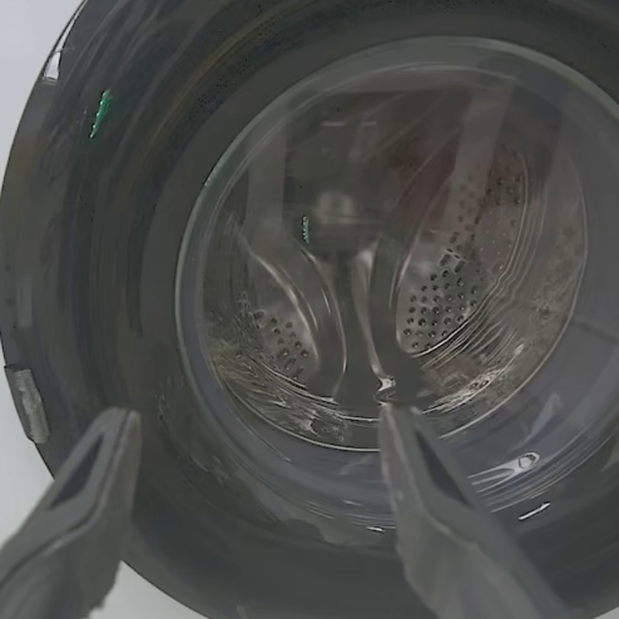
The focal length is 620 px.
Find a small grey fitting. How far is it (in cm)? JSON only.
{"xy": [24, 405], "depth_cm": 35.0}
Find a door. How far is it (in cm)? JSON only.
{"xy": [439, 266], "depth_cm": 41.8}
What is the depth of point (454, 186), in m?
0.385
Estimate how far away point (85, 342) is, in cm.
34.9
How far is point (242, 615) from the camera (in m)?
0.426
